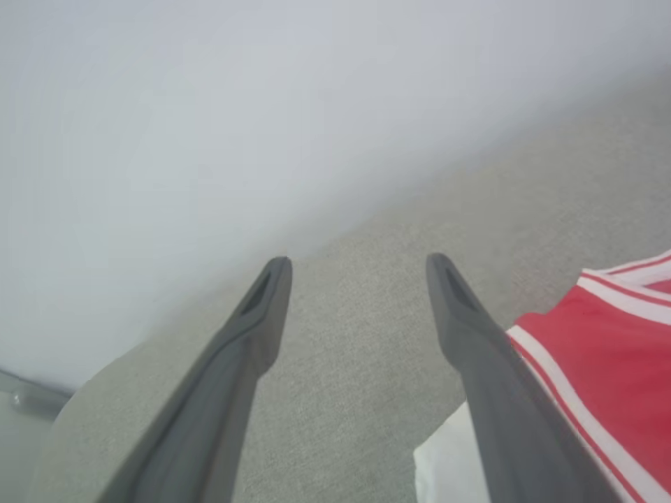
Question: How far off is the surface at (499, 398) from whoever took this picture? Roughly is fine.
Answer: 6 centimeters

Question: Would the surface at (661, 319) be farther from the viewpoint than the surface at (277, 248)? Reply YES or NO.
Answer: NO

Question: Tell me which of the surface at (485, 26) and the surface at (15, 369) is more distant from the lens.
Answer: the surface at (15, 369)

